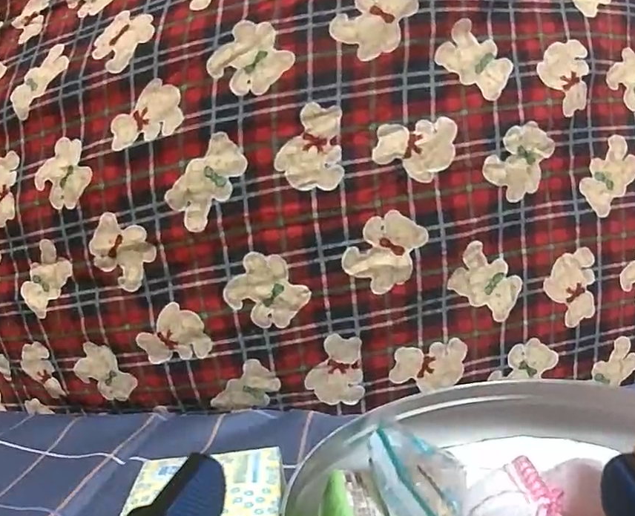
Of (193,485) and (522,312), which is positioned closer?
(193,485)

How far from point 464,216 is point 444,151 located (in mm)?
61

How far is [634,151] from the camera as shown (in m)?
0.370

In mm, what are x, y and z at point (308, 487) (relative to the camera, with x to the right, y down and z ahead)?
(-8, 115, 210)

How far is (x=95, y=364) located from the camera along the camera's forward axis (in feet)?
1.412

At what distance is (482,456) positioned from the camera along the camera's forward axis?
11.29 inches

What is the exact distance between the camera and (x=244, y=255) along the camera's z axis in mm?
401

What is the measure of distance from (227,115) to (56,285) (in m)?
0.242

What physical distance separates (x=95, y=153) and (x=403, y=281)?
31.8cm

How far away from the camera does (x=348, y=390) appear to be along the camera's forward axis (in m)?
0.426

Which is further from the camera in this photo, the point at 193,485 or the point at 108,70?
the point at 108,70

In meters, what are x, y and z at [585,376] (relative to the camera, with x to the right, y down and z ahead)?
(0.278, 0.119, 0.402)

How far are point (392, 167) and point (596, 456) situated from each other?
0.286 meters

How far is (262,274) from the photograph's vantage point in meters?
0.402

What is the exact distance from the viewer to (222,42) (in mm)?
372

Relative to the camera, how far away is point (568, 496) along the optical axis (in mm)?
190

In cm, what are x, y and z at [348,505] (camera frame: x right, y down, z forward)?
(1.0, 11.1, 18.4)

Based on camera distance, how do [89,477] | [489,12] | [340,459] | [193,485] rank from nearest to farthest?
[193,485]
[340,459]
[89,477]
[489,12]

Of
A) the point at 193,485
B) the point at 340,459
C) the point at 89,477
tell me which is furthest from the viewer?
the point at 89,477

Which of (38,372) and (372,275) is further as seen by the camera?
(38,372)

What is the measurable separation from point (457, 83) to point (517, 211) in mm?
132

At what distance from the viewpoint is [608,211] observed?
0.381 meters

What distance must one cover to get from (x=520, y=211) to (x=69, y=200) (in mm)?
431
